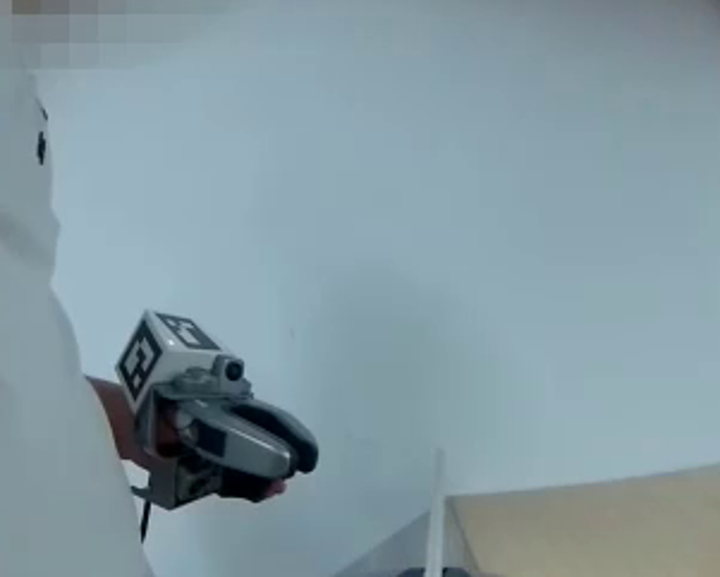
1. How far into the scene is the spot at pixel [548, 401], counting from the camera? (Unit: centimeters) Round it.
The spot at pixel [548, 401] sits 76 cm from the camera.
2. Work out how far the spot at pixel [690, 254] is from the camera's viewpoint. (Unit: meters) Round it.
The distance between the lens and the spot at pixel [690, 254] is 0.78 m.
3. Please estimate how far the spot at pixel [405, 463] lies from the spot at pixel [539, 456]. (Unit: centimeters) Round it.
Going straight from the spot at pixel [405, 463] to the spot at pixel [539, 456] covers 34 cm.
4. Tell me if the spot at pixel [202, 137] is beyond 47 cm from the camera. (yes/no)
Yes
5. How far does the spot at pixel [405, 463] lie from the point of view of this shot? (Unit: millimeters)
From the viewpoint of this photo, the spot at pixel [405, 463] is 757 mm away.
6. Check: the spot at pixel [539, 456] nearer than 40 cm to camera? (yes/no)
No
